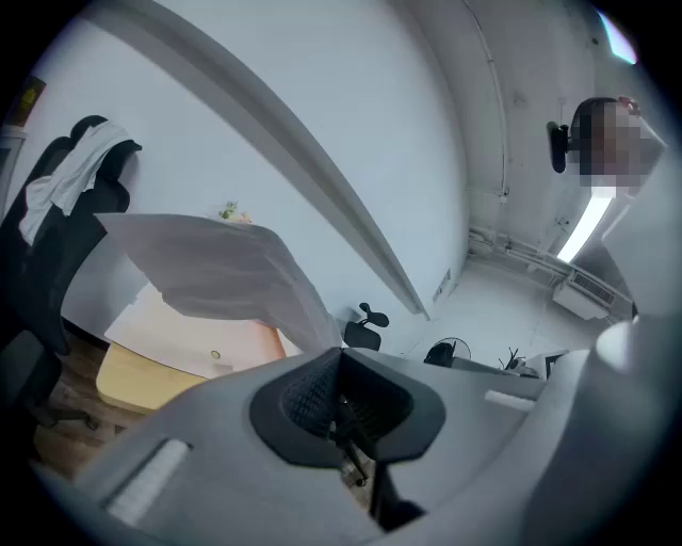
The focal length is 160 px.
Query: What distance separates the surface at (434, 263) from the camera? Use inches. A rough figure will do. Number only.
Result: 71
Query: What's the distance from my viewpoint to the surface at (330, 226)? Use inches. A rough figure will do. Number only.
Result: 37
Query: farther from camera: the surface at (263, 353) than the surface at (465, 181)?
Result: nope
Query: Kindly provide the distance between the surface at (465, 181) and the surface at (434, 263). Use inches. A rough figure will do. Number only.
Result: 49
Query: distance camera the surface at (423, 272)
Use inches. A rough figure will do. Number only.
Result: 66
